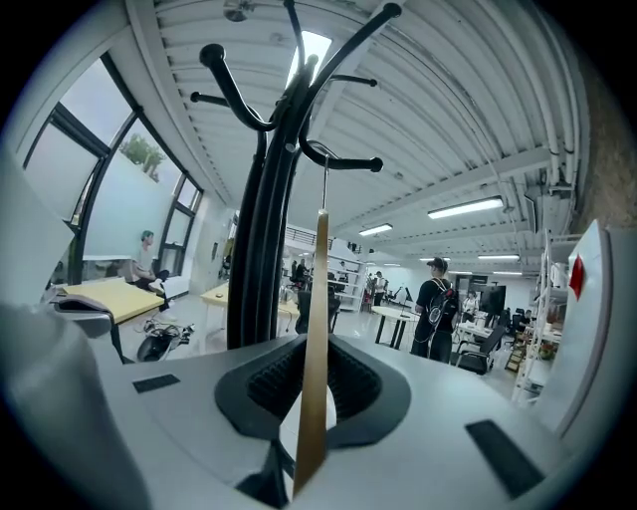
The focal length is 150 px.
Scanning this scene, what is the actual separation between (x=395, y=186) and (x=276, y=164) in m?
2.798

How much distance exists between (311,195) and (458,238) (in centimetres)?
383.0

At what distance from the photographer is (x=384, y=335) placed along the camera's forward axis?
301.8cm

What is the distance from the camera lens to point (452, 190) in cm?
164.9

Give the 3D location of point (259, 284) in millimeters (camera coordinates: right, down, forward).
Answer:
(-50, 23, 119)

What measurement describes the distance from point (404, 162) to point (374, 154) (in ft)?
1.434

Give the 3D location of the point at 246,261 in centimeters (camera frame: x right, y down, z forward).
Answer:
(-6.3, 0.4, 12.3)

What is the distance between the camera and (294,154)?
13.5cm

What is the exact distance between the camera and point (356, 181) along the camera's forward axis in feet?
7.986

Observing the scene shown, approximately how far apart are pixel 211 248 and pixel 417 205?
15.424 ft

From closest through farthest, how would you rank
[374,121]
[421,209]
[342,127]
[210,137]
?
[374,121], [342,127], [210,137], [421,209]

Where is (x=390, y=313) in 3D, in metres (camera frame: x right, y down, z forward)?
(1.279, 1.016, 2.459)

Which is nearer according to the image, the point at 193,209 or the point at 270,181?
the point at 270,181

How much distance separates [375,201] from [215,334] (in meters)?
3.710

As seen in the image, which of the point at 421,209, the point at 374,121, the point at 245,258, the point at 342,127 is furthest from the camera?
the point at 421,209

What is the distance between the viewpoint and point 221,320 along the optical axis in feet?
7.234

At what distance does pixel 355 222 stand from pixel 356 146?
2.339 metres

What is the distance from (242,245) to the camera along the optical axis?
12.8cm

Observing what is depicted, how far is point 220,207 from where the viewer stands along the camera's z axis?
3483 mm

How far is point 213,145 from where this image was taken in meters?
1.829

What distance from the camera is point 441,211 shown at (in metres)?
1.906

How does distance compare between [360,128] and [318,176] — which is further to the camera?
[318,176]

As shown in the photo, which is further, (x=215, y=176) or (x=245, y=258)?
(x=215, y=176)
